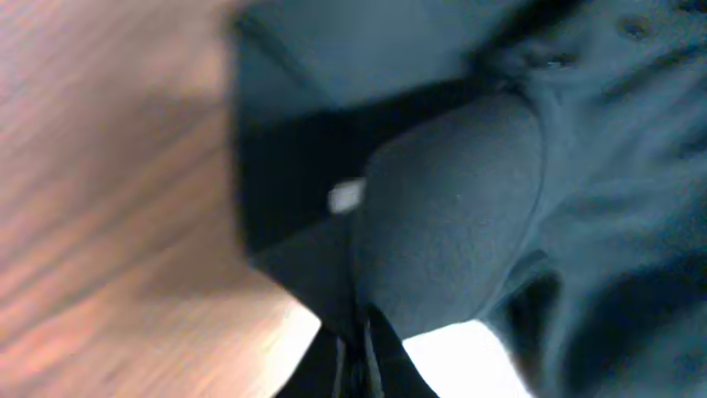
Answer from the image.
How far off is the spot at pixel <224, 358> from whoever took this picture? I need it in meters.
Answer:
The spot at pixel <224, 358> sits about 0.146 meters away.
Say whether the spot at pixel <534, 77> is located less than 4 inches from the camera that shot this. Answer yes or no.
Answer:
No.
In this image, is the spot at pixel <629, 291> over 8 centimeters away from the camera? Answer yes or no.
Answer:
Yes.
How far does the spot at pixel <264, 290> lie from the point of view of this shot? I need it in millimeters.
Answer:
I'd say 149 millimeters.
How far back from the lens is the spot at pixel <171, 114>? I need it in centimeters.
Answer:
14.8 centimeters or so.
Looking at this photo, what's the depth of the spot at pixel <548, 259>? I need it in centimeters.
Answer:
Estimated at 16.2 centimeters.
